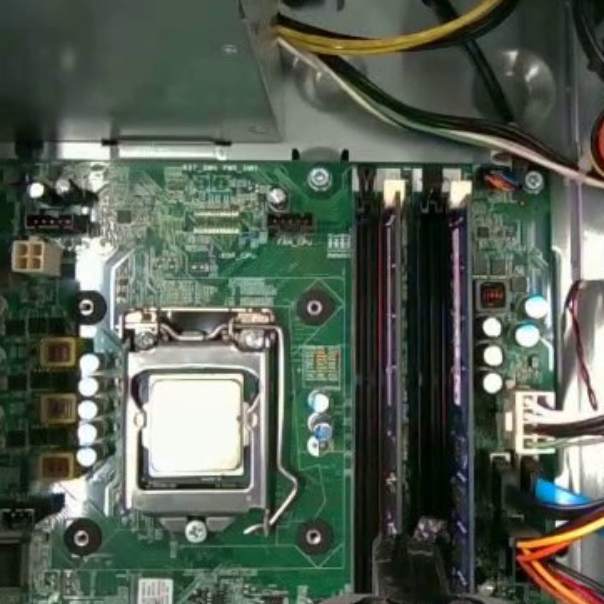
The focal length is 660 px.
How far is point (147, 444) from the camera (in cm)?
21.1
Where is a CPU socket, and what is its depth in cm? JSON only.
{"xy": [199, 386], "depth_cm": 21.2}
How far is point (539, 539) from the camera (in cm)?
18.6
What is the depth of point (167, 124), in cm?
21.4
